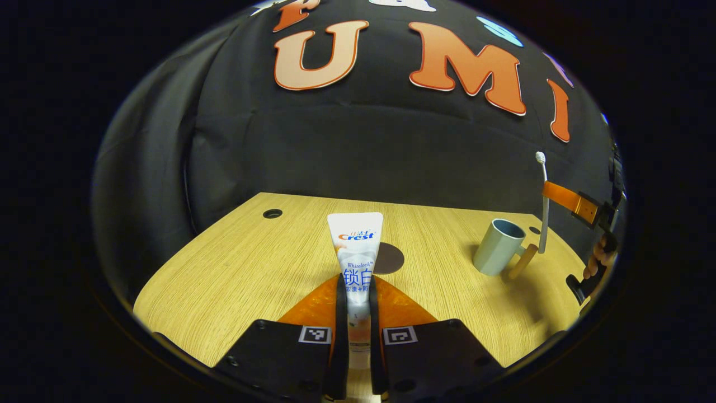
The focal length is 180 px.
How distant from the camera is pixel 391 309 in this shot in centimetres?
9.0

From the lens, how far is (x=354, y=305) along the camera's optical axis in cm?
11.1

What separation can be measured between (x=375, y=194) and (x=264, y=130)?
41.3 centimetres

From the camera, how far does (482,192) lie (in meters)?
0.488

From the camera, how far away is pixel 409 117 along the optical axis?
39.9 cm

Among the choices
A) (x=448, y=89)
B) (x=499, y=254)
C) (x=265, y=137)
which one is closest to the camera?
(x=499, y=254)

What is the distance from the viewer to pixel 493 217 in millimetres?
481

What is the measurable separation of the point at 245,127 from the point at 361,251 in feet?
1.914

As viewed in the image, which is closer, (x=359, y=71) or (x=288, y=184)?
(x=359, y=71)

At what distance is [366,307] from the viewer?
0.360 feet

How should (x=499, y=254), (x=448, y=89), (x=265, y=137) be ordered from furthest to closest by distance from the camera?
(x=265, y=137) > (x=448, y=89) > (x=499, y=254)

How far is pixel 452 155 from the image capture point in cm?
44.1

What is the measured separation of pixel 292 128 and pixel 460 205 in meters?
0.588

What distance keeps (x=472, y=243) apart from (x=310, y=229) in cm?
39.1

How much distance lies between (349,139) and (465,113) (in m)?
0.341

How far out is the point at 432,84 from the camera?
331 millimetres

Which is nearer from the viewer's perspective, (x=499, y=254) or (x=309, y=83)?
(x=499, y=254)

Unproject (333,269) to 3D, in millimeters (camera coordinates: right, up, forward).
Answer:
(-41, -123, 286)

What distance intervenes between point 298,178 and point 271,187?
11.7 cm

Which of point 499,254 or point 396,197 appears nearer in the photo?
point 499,254

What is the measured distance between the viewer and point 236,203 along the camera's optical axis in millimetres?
570

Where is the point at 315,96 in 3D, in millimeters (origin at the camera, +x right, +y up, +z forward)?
(-111, 333, 385)

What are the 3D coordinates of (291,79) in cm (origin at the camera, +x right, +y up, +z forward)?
(-18.4, 40.4, 35.3)
